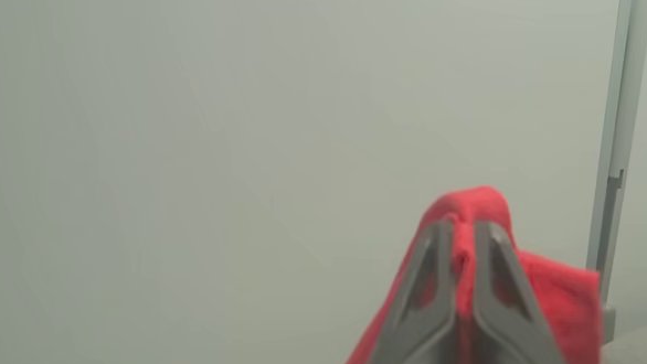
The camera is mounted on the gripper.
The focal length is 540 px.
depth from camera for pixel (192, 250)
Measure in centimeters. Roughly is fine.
70 cm
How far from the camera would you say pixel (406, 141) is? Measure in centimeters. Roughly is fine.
74 cm
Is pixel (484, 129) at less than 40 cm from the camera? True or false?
false
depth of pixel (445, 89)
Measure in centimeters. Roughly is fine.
74 cm
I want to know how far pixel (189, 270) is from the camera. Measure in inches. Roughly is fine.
28 in
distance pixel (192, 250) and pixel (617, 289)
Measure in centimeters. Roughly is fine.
74 cm
